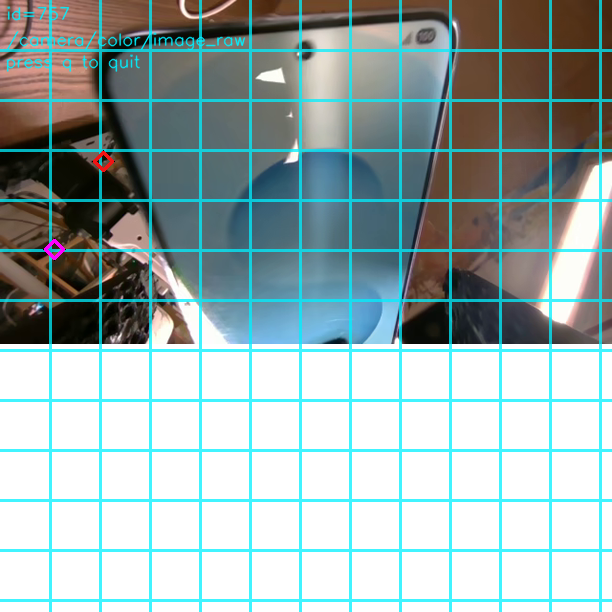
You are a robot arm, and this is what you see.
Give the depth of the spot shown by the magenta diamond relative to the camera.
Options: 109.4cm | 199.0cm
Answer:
199.0cm
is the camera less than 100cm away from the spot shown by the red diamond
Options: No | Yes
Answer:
Yes
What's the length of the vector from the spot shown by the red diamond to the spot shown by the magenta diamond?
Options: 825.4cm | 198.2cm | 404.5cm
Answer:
198.2cm
